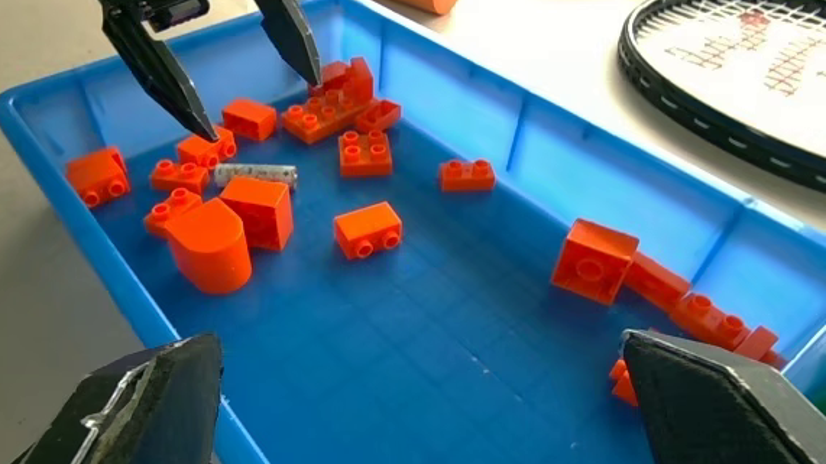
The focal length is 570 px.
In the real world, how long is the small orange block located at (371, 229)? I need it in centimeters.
Roughly 3.3 centimeters at its longest.
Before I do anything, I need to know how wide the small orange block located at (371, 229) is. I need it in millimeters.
About 23 millimeters, judging by the image.
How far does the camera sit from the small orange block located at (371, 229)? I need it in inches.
11.3 inches from the camera.
